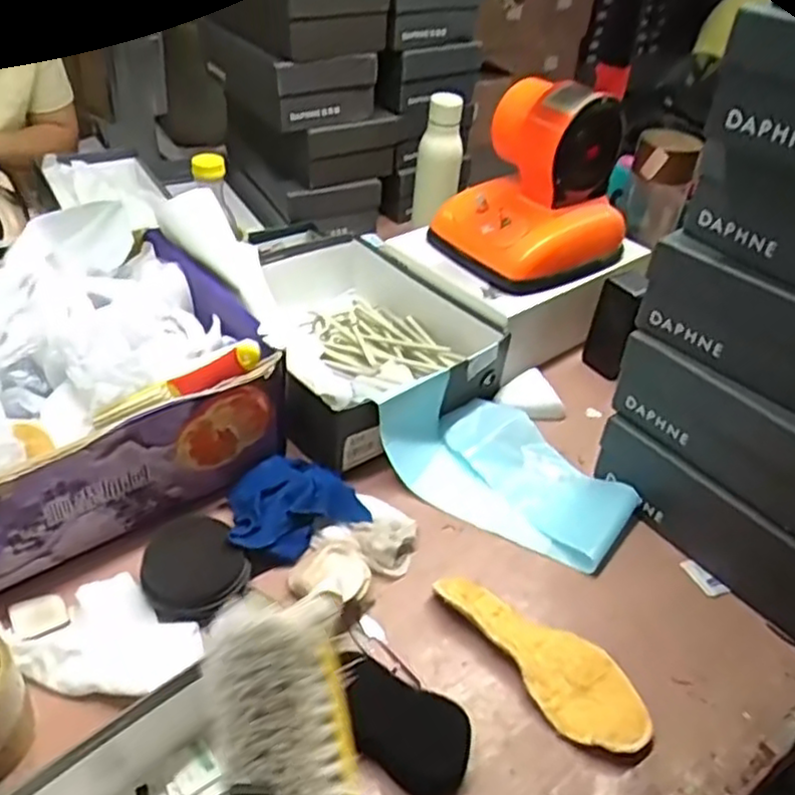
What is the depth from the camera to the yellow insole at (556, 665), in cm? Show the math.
Edge pixels: (469, 580), (621, 754)
Physical size across the line of sight ≈ 19.8 cm
Apparent size = √((621 − 469)² + (754 − 580)²) = 231 px
Focal length ≈ 730 px
Depth = focal length × physical size / apparent size = 730 × 19.8 / 231 = 62.6 cm
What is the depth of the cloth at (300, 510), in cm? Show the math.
Edge pixels: (231, 513), (370, 513)
Physical size across the line of sight ≈ 13.7 cm
Apparent size = 370 − 231 = 139 px
Depth = focal length × physical size / apparent size = 730 × 13.7 / 139 = 71.9 cm
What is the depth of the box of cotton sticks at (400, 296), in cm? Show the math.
Edge pixels: (287, 375), (502, 373)
Physical size across the line of sight ≈ 26.2 cm
Apparent size = √((502 − 287)² + (375 − 373)²) = 215 px
Depth = focal length × physical size / apparent size = 730 × 26.2 / 215 = 89.0 cm
